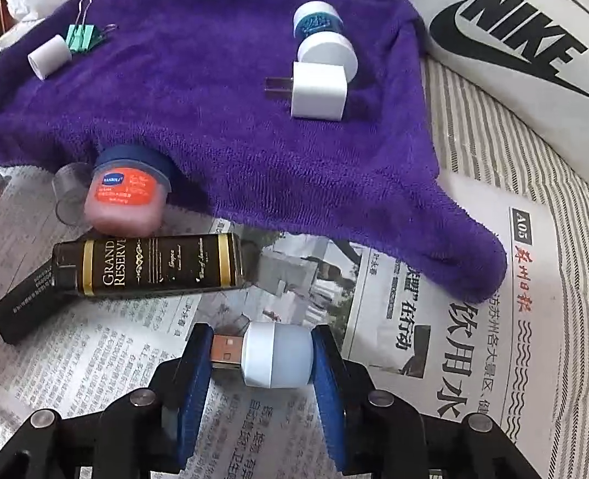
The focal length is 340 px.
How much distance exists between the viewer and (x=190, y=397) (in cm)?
7.4

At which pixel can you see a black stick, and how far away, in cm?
[28, 301], 11.0 cm

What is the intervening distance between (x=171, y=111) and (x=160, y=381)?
156 millimetres

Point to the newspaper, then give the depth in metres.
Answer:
[446, 342], 0.129 metres

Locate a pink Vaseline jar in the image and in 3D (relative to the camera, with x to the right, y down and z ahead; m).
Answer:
[126,199], at (-0.064, -0.016, 0.117)

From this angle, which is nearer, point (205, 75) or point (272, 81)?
point (272, 81)

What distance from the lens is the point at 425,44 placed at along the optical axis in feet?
0.766

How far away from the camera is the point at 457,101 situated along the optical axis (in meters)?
0.220

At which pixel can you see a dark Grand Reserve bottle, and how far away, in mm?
[151,265], 121 mm

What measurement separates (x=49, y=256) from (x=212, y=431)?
11.3cm

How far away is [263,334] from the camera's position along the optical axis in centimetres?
10.6

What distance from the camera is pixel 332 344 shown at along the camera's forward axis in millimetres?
103

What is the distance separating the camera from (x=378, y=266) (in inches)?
5.68

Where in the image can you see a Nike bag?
(529, 35)

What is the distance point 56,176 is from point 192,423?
12.8 cm

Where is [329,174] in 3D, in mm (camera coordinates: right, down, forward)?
(13, -24, 120)

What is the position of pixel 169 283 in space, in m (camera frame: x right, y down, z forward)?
(-0.047, 0.017, 0.122)

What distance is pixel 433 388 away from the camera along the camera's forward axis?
11.9 centimetres

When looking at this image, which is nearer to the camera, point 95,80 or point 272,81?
point 272,81

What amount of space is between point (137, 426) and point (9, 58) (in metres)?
0.317

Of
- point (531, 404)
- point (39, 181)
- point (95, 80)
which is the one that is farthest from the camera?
point (95, 80)

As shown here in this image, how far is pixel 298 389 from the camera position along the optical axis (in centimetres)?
11.6

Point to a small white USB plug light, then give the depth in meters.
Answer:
[271, 354], 0.102 meters
